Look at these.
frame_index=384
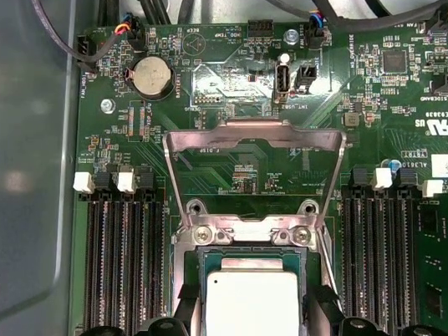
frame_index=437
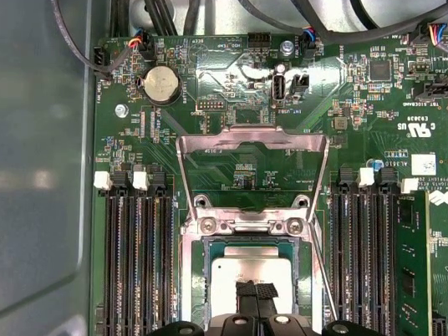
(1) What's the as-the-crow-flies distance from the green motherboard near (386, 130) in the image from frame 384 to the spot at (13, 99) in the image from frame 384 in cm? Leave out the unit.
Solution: 16.6
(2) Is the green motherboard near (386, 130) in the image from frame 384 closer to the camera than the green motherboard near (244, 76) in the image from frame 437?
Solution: yep
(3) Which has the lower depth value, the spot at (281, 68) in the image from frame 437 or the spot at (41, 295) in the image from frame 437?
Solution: spot at (41, 295) in the image from frame 437
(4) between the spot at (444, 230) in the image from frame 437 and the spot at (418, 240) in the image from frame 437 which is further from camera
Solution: spot at (444, 230) in the image from frame 437
